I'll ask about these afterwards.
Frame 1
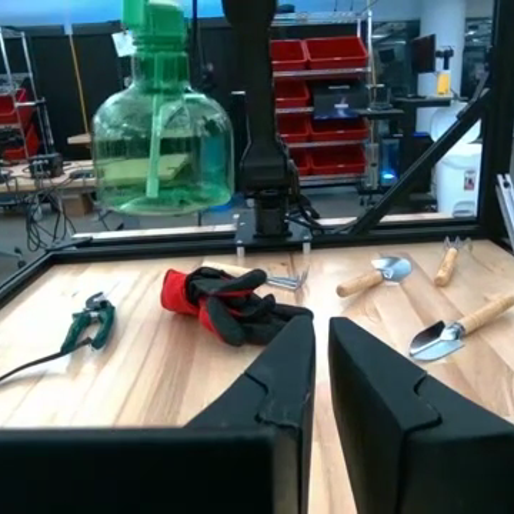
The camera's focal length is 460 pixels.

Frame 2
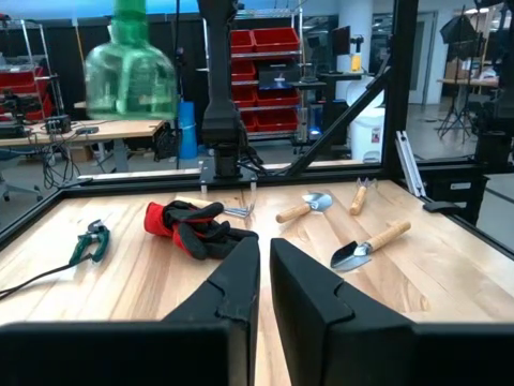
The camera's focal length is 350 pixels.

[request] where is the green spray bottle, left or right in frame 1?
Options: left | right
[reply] left
